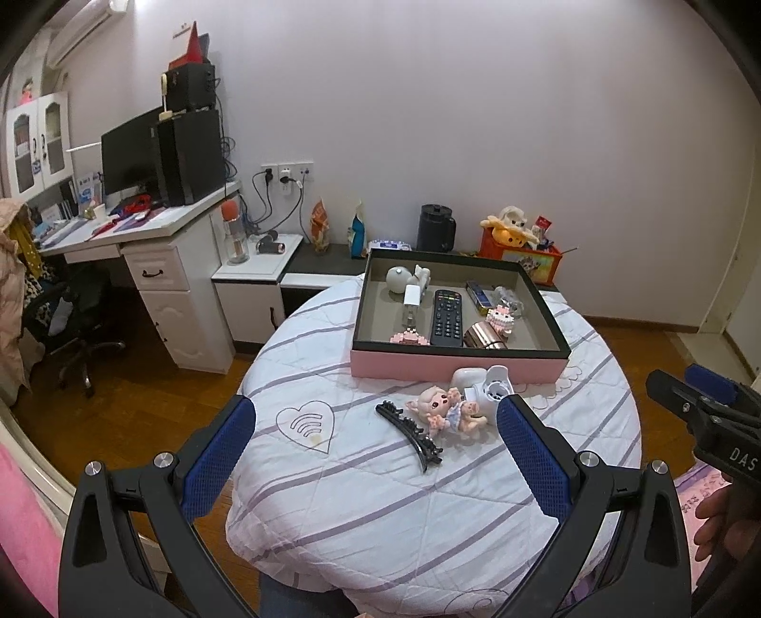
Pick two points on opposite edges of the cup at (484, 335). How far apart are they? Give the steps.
Physical size ≈ 4.6 cm
Edges: (463, 335), (498, 335)
Apparent size = 498 − 463 = 35 px
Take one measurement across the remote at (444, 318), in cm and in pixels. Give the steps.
Physical size ≈ 4.4 cm
Edges: (432, 318), (462, 318)
Apparent size = 462 − 432 = 30 px
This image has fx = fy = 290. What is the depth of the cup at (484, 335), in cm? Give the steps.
Depth = focal length × physical size ÷ apparent size = 290 × 4.6 ÷ 35 = 38.1 cm
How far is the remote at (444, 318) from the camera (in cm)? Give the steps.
Depth = focal length × physical size ÷ apparent size = 290 × 4.4 ÷ 30 = 42.5 cm
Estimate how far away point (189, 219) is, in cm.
85.3
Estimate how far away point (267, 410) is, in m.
0.306
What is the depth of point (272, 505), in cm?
22.6
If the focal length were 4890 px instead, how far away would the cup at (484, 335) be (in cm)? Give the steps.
Depth = focal length × physical size ÷ apparent size = 4890 × 4.6 ÷ 35 = 642.7 cm
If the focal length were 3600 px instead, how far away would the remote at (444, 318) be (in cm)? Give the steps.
Depth = focal length × physical size ÷ apparent size = 3600 × 4.4 ÷ 30 = 528.0 cm
